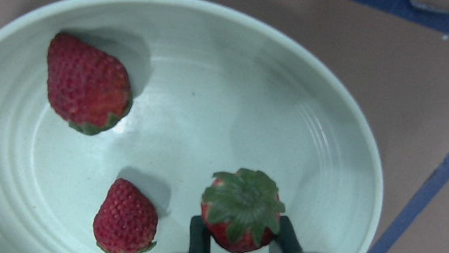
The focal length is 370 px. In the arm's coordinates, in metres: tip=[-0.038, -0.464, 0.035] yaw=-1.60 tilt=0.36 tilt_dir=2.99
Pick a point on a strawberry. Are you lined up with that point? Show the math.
Strawberry: at (242, 219)
Spot straight below the gripper: (241, 187)
Error right in the image ≈ 0.000 m
Error up in the image ≈ 0.027 m (measured in the arm's xy plane; from this camera angle, the point appears below the landing spot)
Image right, in the arm's axes = (cos(yaw), sin(yaw)) = (cos(-1.60), sin(-1.60)) = (-0.029, -1.000)
Image up, in the arm's axes = (-sin(yaw), cos(yaw)) = (1.000, -0.029)
Move = error right · image right + error up · image up = 0.000 · (-0.029, -1.000) + 0.027 · (1.000, -0.029) = (0.027, -0.001) m
New position = tip + move = (-0.038, -0.464) + (0.027, -0.001) = (-0.011, -0.465) m
Length of the move = √(0.027² + (-0.001)²) = 0.027 m
Lined up (within 0.02 m)? 0.027 ≥ 0.02, so no
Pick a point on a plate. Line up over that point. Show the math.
Plate: at (288, 116)
Spot straight below the gripper: (241, 187)
Error right in the image ≈ 0.020 m
Error up in the image ≈ 0.045 m
Image right, in the arm's axes = (cos(yaw), sin(yaw)) = (cos(-1.60), sin(-1.60)) = (-0.029, -1.000)
Image up, in the arm's axes = (-sin(yaw), cos(yaw)) = (1.000, -0.029)
Move = error right · image right + error up · image up = 0.020 · (-0.029, -1.000) + 0.045 · (1.000, -0.029) = (0.044, -0.021) m
New position = tip + move = (-0.038, -0.464) + (0.044, -0.021) = (0.006, -0.485) m
Length of the move = √(0.044² + (-0.021)²) = 0.049 m
Lined up already (within 0.02 m)? 0.049 ≥ 0.02, so no
